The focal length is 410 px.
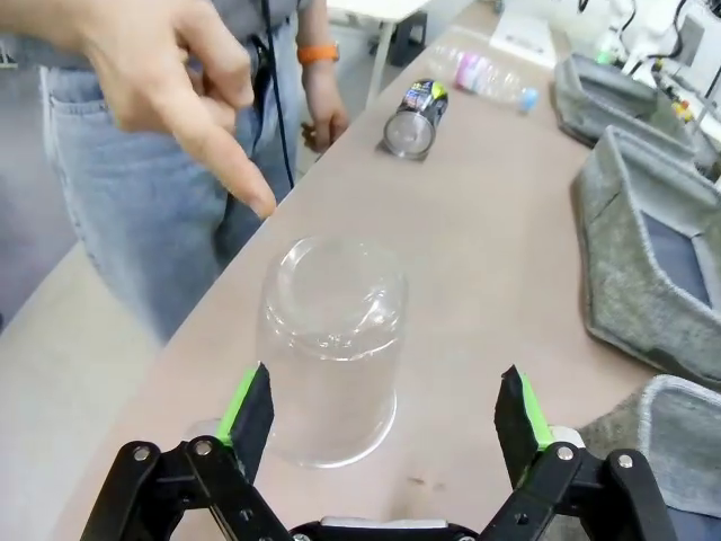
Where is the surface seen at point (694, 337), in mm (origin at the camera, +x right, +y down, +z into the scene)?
(253, 48, 241)

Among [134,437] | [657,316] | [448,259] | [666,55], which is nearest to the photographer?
[134,437]

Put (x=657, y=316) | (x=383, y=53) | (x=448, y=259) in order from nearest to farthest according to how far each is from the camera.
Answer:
(x=657, y=316)
(x=448, y=259)
(x=383, y=53)

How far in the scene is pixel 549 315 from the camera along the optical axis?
30.3cm

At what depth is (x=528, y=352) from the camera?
0.28m

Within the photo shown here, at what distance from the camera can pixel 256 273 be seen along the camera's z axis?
285 mm

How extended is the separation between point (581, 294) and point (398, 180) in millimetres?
198

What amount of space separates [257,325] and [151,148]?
0.21m

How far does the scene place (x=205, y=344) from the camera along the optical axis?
0.797ft

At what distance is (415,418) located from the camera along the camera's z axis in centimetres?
23.4

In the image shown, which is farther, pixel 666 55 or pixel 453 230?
pixel 666 55

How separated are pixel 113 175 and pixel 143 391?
22.5 cm

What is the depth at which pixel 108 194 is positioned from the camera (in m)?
0.34

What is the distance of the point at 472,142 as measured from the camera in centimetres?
45.4

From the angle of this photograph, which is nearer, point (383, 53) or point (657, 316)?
point (657, 316)

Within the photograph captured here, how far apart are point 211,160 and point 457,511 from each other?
0.758ft

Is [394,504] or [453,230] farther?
[453,230]

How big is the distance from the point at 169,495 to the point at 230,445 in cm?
2.1

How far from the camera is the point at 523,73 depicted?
0.68m

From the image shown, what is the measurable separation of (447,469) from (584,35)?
3127 mm

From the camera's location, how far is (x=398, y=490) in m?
0.20

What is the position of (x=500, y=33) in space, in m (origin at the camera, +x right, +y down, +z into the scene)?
(0.605, -1.088, 1.551)

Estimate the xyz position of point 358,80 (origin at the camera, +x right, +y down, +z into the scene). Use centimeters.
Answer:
(-4.8, -129.5, 251.8)
